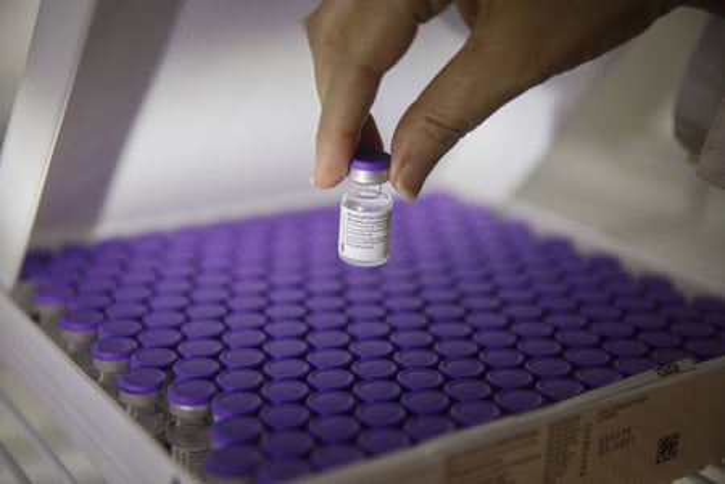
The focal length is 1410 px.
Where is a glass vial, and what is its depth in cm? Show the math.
Position in the image: (366, 212)
Endpoints: (363, 265), (371, 152)
Apparent span = √((371 - 363)² + (265 - 152)²) = 113 px
True span ≈ 3.4 cm
Distance from the camera = focal length × true span / apparent span = 1410 × 3.4 / 113 = 42.4 cm
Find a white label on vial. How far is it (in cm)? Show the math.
Position in the image: (364, 234)
Endpoints: (340, 207), (384, 257)
Apparent span = √((384 - 340)² + (257 - 207)²) = 67 px
True span ≈ 2.0 cm
Distance from the camera = focal length × true span / apparent span = 1410 × 2.0 / 67 = 42.1 cm
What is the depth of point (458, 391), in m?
0.431
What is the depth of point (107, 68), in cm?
44.8
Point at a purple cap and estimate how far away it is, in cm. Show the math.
Position in the image: (335, 455)
Endpoints: (311, 460), (363, 452)
Apparent span = √((363 - 311)² + (460 - 452)²) = 53 px
True span ≈ 1.4 cm
Distance from the camera = focal length × true span / apparent span = 1410 × 1.4 / 53 = 37.2 cm
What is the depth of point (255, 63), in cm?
49.9
